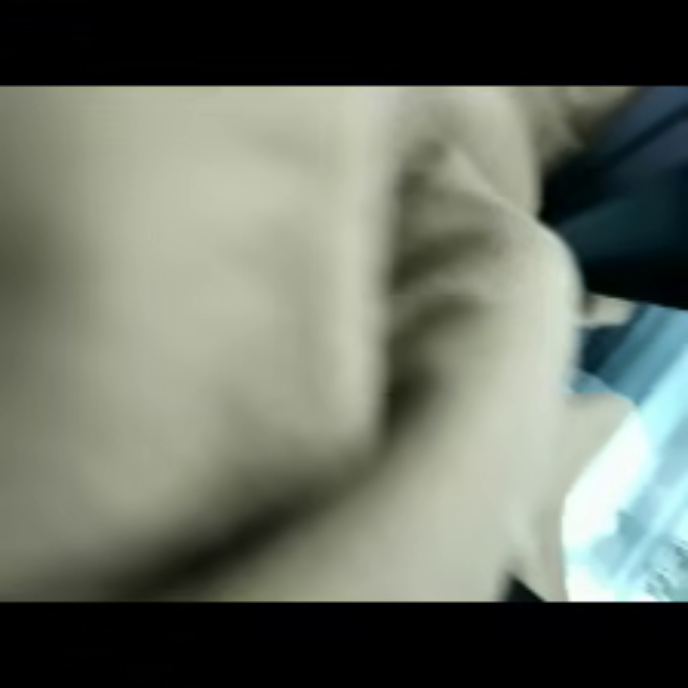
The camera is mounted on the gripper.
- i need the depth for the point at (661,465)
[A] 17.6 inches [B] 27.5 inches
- [A]
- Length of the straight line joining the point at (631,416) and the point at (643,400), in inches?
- 0.5 inches
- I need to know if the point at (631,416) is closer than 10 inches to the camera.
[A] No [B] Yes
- [A]
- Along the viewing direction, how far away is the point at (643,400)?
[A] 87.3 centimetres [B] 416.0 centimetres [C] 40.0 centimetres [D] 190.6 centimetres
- [C]
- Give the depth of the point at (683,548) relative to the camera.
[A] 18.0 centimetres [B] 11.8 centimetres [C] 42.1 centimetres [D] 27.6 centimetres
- [C]
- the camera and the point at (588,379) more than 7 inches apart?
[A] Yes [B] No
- [A]
